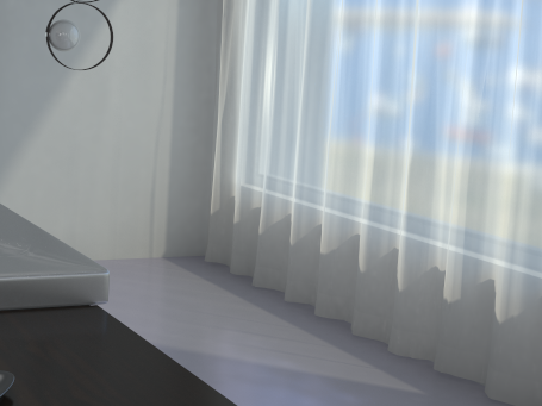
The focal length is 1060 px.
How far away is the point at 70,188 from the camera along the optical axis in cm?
612

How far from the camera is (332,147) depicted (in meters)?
5.08

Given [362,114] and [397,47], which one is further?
[362,114]

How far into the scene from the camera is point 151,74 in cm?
624

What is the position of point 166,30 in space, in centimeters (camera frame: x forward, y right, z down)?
(624, -62, -103)

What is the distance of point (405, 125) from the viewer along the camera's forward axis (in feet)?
15.3

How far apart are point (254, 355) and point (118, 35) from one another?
241cm

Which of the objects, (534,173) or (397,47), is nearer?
(534,173)

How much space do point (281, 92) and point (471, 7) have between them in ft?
5.07

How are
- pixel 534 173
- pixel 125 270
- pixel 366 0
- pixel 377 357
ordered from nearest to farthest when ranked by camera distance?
pixel 534 173, pixel 377 357, pixel 366 0, pixel 125 270

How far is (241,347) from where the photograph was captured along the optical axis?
462cm

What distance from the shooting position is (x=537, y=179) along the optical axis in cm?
388

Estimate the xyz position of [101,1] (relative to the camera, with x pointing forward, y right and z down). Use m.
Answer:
(6.03, -0.97, -1.16)

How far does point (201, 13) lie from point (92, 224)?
55.9 inches

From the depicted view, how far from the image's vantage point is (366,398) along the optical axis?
159 inches

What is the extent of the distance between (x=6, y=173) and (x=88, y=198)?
1.67 ft

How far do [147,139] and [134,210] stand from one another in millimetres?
427

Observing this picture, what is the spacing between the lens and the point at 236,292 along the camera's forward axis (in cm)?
566

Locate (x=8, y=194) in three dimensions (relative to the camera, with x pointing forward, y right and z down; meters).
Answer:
(5.95, -1.47, -0.05)

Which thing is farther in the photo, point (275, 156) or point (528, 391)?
point (275, 156)

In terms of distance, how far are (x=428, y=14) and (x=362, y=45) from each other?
59 centimetres

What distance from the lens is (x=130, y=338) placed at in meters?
1.54

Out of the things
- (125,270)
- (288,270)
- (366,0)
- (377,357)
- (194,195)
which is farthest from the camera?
(194,195)
